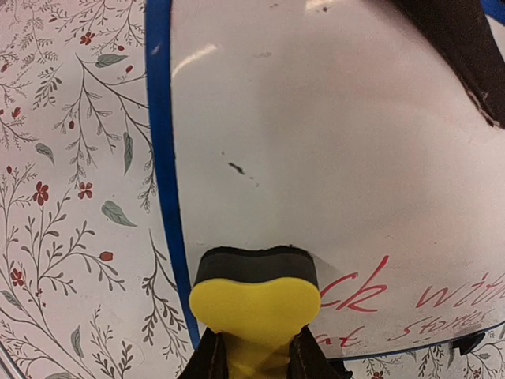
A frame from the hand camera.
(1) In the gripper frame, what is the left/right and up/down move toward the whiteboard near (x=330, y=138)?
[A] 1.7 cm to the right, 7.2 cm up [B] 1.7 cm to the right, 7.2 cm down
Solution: A
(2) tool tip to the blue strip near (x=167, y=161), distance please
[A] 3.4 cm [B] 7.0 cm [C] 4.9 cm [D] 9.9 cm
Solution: B
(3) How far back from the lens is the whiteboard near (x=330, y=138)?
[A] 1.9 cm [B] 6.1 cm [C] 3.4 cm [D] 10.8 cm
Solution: B
